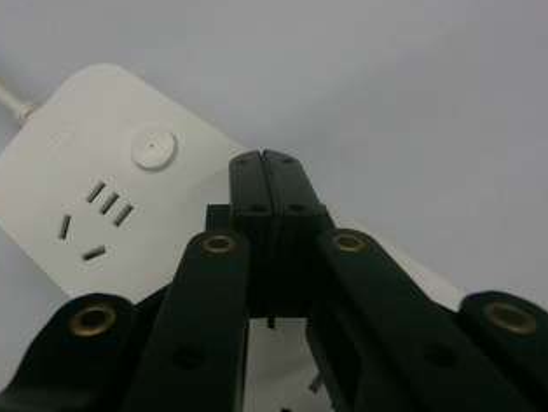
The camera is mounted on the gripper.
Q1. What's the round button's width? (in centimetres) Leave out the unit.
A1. 1.4

